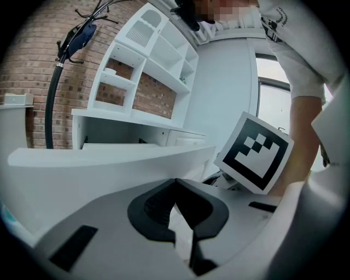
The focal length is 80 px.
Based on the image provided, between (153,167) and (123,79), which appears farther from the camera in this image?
(123,79)

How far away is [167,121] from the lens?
121.8 centimetres

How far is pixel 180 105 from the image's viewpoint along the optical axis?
3.777 ft

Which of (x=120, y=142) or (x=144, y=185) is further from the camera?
(x=120, y=142)

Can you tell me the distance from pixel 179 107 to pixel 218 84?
751mm

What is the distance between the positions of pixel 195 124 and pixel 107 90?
4.124 ft

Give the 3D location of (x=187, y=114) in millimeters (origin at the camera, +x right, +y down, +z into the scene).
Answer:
(232, -434, 1429)

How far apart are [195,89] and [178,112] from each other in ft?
1.989

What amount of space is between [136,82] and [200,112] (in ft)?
3.405

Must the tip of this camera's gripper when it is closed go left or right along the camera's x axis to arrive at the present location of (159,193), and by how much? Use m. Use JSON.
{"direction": "left", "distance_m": 0.024}

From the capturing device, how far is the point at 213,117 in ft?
3.819

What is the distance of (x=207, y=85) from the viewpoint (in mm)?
1201

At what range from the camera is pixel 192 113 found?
4.506 ft

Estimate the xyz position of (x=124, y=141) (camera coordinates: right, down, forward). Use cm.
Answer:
(-55.7, 3.3, 83.7)

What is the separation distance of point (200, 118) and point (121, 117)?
123.3 cm

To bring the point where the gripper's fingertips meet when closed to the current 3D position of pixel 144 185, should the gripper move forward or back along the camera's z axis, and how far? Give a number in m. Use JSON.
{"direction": "back", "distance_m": 0.028}

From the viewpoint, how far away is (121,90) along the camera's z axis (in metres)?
0.693

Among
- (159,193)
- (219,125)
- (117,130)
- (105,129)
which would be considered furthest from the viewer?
(219,125)

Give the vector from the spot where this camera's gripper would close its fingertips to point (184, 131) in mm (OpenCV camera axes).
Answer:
(55, -102, 422)

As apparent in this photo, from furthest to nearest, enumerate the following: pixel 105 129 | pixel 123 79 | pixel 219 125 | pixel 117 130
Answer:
1. pixel 219 125
2. pixel 117 130
3. pixel 105 129
4. pixel 123 79

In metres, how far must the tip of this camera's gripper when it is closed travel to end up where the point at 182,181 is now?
0.017

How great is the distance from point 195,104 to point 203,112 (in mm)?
192

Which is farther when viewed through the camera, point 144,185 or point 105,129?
point 105,129

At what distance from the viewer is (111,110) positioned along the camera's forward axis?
2.019 feet

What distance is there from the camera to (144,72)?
741mm

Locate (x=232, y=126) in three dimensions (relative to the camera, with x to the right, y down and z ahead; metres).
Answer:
(0.790, -0.163, 1.006)

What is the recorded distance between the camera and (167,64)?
88.4cm
